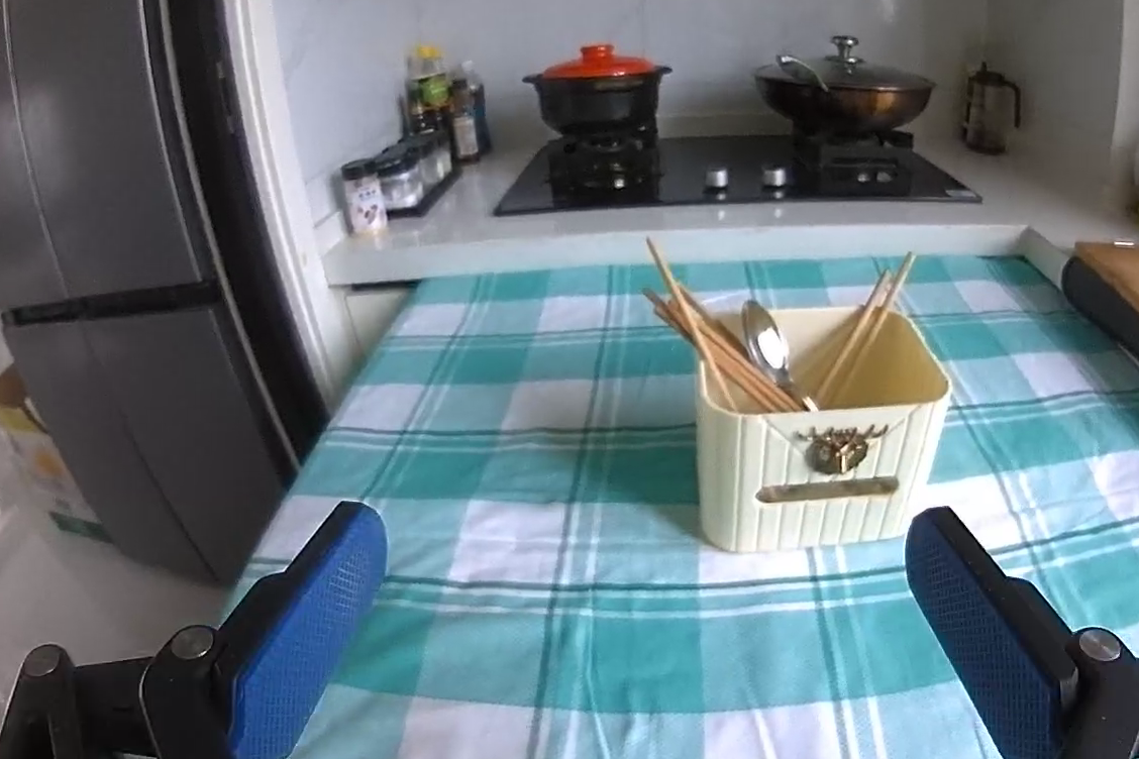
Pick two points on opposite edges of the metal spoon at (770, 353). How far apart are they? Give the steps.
True size ≈ 7.5 cm
Edges: (745, 302), (791, 395)
Apparent size = √((791 - 745)² + (395 - 302)²) = 104 px
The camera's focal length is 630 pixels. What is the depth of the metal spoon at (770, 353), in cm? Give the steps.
Distance from the camera = focal length × true size / apparent size = 630 × 7.5 / 104 = 45.4 cm
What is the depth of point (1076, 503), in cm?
40.8
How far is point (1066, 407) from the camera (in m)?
0.51
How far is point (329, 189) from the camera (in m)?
0.84
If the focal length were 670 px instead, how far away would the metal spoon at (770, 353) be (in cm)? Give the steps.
Distance from the camera = focal length × true size / apparent size = 670 × 7.5 / 104 = 48.3 cm
